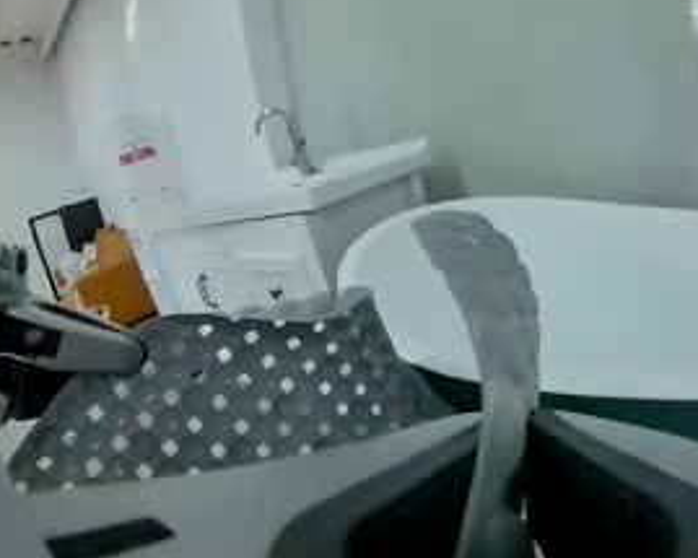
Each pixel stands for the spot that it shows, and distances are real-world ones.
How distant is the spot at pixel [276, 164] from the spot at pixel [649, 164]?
1.43m
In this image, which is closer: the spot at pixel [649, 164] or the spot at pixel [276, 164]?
The spot at pixel [649, 164]
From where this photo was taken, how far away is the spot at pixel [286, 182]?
1.49m
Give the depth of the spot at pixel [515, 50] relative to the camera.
0.97m
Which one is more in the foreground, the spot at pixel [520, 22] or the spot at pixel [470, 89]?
The spot at pixel [520, 22]
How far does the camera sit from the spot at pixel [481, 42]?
1.04m
